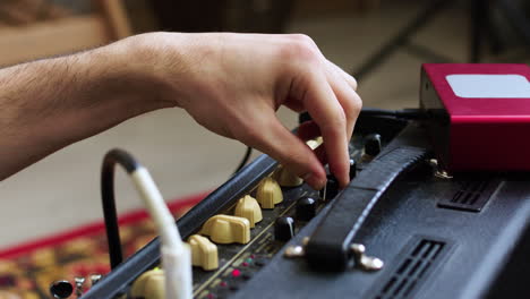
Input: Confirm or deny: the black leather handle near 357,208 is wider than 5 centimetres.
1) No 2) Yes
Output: 1) No
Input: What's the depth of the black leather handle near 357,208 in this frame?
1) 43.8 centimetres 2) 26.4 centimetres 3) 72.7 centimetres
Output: 3) 72.7 centimetres
